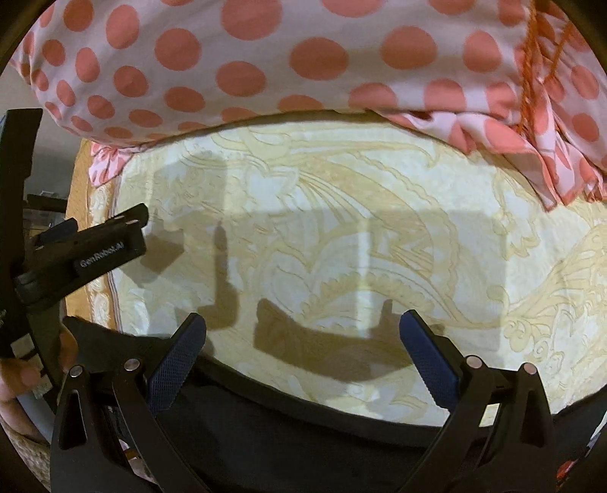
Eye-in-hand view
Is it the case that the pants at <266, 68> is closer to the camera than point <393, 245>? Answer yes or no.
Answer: Yes
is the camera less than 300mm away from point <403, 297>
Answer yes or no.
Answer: Yes
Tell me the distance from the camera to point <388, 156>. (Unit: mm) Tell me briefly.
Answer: Close to 162mm.
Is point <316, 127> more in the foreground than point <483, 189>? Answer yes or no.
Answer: No
